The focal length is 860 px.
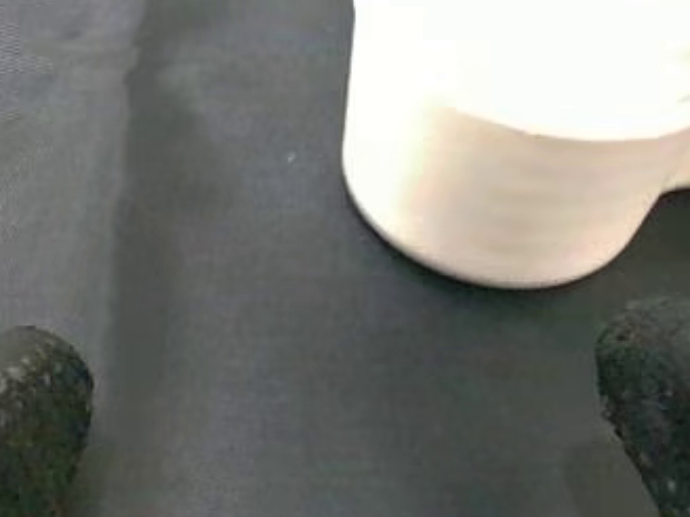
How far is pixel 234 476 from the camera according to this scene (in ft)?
0.391

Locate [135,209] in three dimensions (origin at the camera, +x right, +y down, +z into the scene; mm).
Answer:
(-37, -9, 152)

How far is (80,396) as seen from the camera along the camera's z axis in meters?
0.092

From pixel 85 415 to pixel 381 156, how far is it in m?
0.071

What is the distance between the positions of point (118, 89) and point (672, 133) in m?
0.106

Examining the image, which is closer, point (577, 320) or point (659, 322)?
point (659, 322)

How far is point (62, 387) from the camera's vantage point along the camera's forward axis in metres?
0.089

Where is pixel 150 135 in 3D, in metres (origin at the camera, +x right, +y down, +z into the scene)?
(-0.038, -0.024, 0.166)

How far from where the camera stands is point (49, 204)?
149 mm

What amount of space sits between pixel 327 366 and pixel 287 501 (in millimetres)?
24

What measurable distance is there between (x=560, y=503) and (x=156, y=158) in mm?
93

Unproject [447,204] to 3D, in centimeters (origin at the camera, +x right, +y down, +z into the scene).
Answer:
(1.6, -0.8, 13.8)

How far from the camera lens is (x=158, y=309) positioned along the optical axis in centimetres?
13.8

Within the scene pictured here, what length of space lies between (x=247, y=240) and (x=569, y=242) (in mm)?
54

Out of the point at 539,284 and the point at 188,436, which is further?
the point at 539,284

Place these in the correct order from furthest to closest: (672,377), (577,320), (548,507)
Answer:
(577,320)
(548,507)
(672,377)

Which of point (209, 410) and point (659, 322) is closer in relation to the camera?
point (659, 322)

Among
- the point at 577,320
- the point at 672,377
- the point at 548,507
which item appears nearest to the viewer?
the point at 672,377

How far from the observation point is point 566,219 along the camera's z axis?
13.8 cm

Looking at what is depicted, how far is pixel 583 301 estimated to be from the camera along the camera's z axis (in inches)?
5.92

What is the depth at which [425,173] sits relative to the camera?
13.8cm

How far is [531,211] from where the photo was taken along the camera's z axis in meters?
0.135
